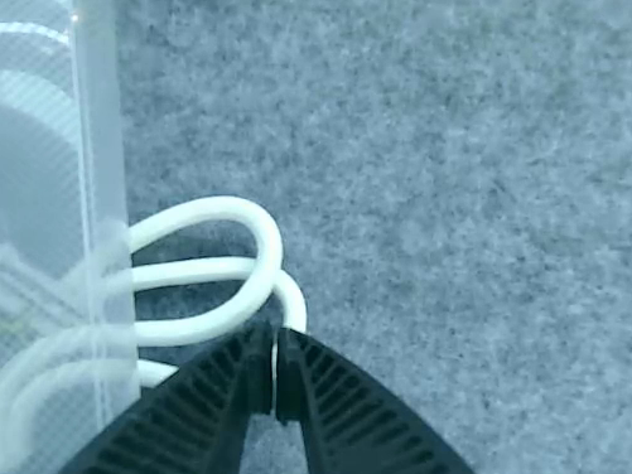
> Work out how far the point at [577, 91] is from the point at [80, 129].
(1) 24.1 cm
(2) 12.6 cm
(2) 12.6 cm
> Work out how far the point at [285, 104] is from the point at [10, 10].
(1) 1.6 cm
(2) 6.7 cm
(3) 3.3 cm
(2) 6.7 cm
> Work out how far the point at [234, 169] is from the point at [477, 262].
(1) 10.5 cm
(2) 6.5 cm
(2) 6.5 cm
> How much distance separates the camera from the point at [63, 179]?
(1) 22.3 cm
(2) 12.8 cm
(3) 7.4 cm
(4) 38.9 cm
(2) 12.8 cm
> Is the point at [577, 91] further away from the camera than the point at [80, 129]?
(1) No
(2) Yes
(2) Yes
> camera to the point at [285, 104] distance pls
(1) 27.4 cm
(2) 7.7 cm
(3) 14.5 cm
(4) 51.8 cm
(3) 14.5 cm
